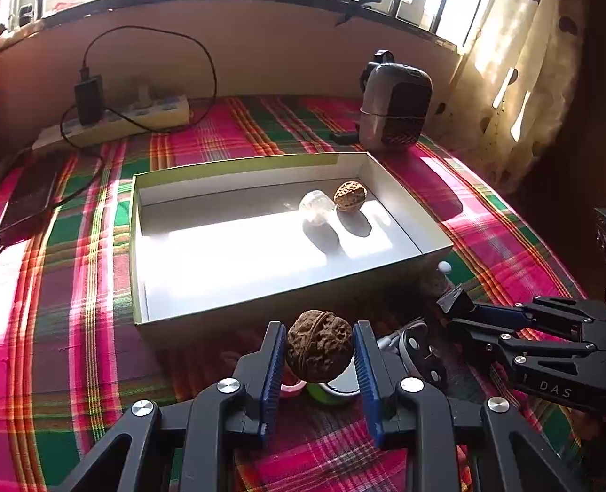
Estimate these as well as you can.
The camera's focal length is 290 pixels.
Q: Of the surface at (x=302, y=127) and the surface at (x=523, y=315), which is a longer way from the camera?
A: The surface at (x=302, y=127), by depth.
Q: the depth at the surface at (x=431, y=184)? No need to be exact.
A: Roughly 15 inches.
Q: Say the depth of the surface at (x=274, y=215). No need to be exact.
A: Its depth is about 10 inches.
